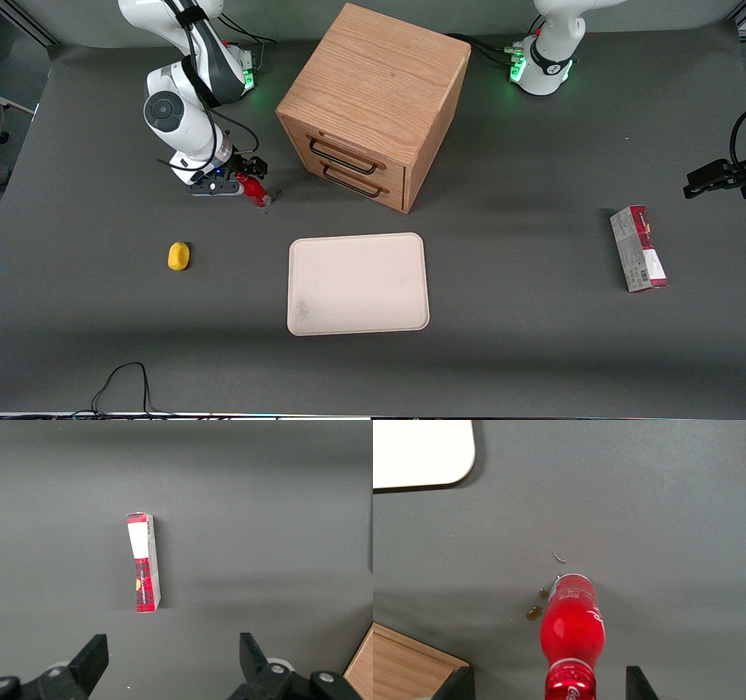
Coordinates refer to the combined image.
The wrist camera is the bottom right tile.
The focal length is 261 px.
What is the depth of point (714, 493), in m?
0.277
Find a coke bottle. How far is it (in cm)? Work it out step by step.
Location: (572, 635)
Endpoints: (542, 648), (603, 648)
Apparent span = 603 - 542 = 61 px
True span: about 4.4 cm
Depth = focal length * true span / apparent span = 261 * 4.4 / 61 = 18.8 cm
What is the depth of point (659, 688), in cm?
34.2
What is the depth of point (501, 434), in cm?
26.5
